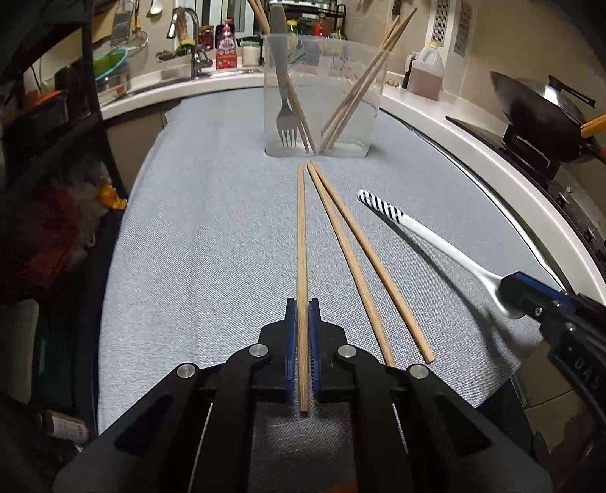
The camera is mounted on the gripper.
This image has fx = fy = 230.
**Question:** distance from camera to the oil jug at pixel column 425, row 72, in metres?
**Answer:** 0.588

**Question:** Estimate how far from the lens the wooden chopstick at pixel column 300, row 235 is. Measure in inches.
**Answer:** 7.3

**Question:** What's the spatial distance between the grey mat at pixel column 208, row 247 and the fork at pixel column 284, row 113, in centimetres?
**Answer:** 18.3

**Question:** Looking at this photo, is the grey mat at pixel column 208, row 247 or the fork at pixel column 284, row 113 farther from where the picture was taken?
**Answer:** fork

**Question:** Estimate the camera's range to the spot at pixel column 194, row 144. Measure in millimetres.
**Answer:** 298

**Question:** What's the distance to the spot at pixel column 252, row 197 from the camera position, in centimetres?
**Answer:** 21.5

